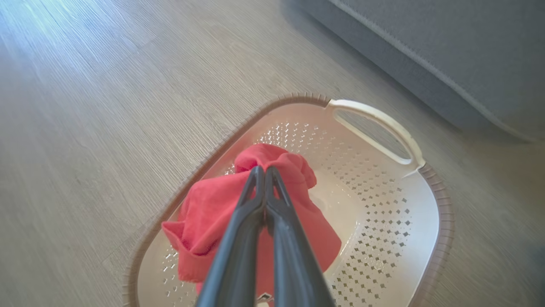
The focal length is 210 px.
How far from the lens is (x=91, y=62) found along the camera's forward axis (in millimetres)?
451

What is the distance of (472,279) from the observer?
1.043 feet

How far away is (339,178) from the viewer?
315 millimetres

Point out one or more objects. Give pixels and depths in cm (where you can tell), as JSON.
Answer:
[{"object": "basket", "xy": [383, 213], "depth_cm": 27.0}, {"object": "clothing", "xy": [204, 213]}]

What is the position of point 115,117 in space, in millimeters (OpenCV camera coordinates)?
(-308, -62, 406)

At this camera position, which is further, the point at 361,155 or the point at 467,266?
the point at 467,266

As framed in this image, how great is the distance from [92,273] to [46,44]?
0.545m

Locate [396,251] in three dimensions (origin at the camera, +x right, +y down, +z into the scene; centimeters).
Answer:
(14.5, 12.0, 23.6)

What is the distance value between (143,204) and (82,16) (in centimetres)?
52.5

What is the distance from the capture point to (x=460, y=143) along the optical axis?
39.4 centimetres

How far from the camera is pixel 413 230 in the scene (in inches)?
8.79

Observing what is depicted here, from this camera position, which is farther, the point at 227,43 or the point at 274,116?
the point at 227,43

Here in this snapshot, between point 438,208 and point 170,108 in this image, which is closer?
point 438,208

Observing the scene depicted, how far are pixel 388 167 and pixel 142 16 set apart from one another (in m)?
0.624

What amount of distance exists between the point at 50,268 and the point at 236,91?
442mm

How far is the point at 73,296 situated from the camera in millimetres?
308

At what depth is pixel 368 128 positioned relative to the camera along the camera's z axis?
398mm

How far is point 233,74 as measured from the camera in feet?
1.440
